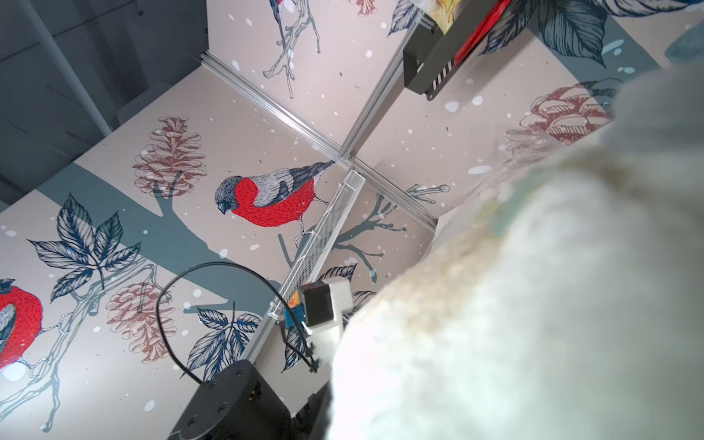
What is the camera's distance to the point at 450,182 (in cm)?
82.7

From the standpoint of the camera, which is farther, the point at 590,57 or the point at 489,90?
the point at 489,90

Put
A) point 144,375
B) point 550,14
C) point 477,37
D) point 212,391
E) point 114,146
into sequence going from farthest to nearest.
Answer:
1. point 114,146
2. point 144,375
3. point 550,14
4. point 477,37
5. point 212,391

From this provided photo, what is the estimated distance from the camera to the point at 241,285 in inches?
25.27

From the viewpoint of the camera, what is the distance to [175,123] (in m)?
0.710

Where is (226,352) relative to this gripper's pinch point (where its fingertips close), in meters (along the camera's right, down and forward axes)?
(-0.301, 0.246, 0.486)

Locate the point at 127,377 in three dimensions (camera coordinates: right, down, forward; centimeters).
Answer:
(-46.0, 30.4, 49.9)

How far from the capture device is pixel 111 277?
21.33 inches

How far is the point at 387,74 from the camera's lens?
23.37 inches

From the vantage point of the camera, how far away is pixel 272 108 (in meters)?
0.834

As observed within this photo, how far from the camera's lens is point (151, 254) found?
0.587 meters

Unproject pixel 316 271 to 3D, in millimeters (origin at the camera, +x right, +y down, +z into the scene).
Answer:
(-97, 133, 649)

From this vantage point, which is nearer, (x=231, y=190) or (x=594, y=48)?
(x=594, y=48)

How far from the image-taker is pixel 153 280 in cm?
57.1

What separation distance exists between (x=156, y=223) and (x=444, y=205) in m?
0.876

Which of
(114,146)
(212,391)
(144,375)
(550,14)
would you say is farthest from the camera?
(114,146)

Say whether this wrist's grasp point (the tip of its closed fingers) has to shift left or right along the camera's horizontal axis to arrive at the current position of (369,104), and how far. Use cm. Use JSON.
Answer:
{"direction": "right", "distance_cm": 4.3}

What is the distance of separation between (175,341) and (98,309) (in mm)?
162

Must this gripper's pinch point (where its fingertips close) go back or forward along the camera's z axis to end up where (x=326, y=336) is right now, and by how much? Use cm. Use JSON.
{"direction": "forward", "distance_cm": 12.9}

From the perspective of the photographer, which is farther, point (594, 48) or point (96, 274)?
point (96, 274)

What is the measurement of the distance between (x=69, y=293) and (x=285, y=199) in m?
0.499

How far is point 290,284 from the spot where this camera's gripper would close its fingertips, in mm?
568

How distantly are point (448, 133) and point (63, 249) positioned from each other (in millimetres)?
955

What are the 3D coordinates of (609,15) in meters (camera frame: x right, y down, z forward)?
(0.451, -0.331, 0.432)

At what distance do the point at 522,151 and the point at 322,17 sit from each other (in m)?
0.603

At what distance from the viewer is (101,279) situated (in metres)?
0.533

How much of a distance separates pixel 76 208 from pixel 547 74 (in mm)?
1074
